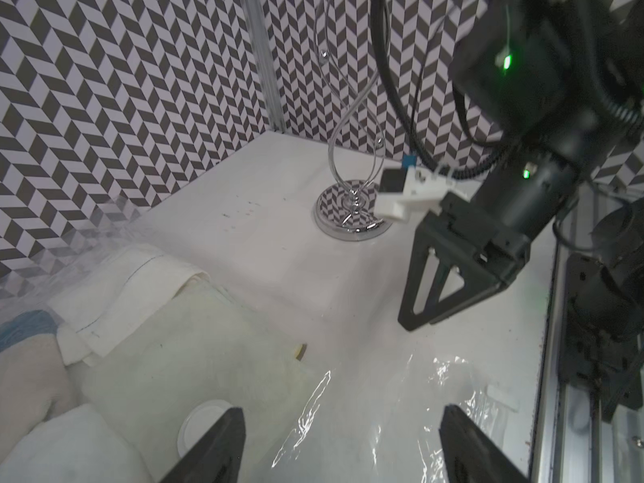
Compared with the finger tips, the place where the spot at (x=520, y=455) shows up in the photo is lower.
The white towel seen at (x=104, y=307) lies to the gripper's left.
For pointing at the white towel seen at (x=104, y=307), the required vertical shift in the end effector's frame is down.
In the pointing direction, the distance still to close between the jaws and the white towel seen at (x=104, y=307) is 225 mm.
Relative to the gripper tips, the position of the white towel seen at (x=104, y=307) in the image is higher.
